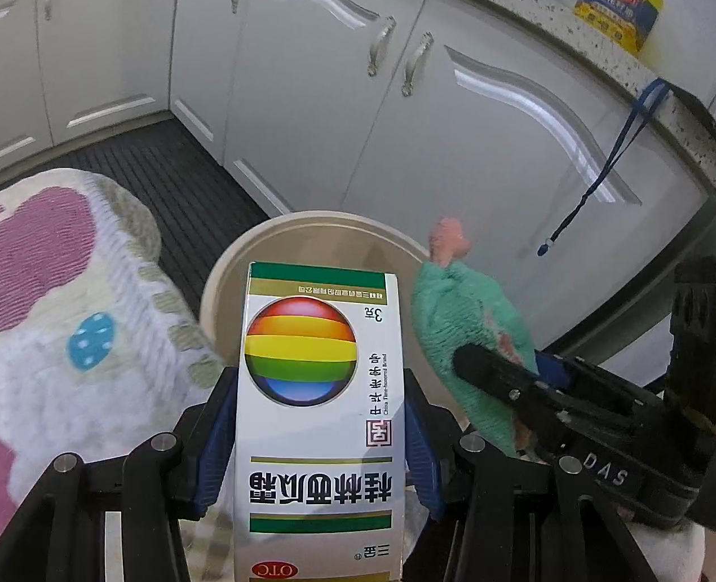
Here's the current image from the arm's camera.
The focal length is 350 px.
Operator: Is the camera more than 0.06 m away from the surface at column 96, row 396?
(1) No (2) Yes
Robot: 2
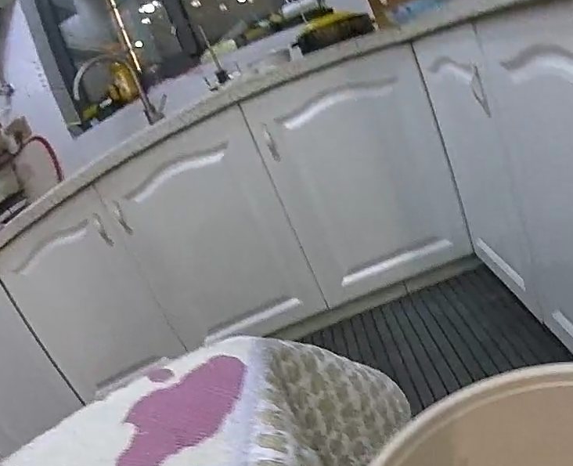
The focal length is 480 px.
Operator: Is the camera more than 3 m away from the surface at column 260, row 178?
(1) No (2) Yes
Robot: 1
